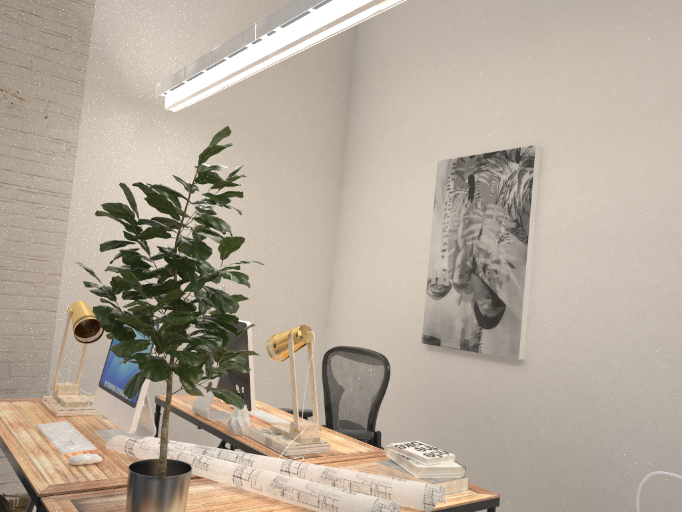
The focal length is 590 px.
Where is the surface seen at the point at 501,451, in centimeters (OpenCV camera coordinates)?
(89, 103, 327)

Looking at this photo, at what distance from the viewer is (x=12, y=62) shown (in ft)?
10.8

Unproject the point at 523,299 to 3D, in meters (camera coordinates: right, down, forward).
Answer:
(0.99, 0.19, 3.22)

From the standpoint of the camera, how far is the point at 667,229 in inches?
107

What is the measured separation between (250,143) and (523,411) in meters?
2.54

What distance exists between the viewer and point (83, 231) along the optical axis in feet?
11.6

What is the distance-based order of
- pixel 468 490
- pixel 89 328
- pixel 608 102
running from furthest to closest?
pixel 608 102 → pixel 89 328 → pixel 468 490

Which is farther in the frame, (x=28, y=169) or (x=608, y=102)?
(x=28, y=169)

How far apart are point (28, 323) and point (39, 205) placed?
0.68m

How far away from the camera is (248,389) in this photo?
9.01 ft

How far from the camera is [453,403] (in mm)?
3577

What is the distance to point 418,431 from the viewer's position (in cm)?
378

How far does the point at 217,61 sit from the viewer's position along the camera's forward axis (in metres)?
2.82

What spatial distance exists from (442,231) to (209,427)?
1.88m

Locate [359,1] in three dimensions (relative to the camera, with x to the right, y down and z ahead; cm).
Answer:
(7, -92, 207)

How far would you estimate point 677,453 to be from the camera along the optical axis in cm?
257

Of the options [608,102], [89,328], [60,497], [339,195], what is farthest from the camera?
[339,195]

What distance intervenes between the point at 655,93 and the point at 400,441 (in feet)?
8.23

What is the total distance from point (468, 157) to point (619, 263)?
3.79ft

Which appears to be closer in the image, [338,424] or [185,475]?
[185,475]

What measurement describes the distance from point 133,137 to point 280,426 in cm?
215

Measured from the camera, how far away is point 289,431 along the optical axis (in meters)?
2.49
